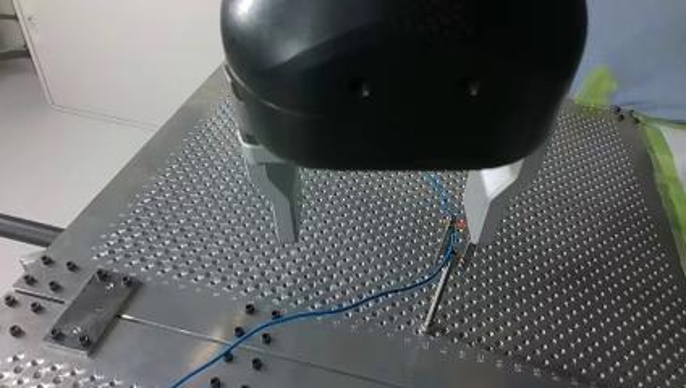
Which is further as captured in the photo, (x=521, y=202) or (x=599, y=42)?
(x=599, y=42)

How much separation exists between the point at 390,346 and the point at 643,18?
0.901 metres

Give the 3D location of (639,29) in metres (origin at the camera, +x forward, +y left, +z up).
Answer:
(1.006, -0.595, 0.367)

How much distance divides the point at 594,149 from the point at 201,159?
26.29 inches

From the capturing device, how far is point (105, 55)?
1.736m

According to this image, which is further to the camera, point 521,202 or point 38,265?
point 521,202

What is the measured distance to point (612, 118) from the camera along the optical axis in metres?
0.958

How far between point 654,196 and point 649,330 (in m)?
0.290

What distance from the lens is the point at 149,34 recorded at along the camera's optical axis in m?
1.645

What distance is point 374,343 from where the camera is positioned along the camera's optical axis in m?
0.530

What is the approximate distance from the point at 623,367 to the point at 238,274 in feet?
1.457

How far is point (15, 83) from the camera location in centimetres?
206.7

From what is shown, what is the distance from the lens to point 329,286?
58.2 centimetres

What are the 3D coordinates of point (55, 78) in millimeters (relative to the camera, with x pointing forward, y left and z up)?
(1846, 1096, 491)

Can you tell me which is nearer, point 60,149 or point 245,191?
point 245,191

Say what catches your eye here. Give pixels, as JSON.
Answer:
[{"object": "clip", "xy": [452, 225]}, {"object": "blue cable", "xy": [348, 306]}]

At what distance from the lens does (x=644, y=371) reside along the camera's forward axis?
0.539m

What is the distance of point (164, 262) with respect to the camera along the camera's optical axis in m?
0.583
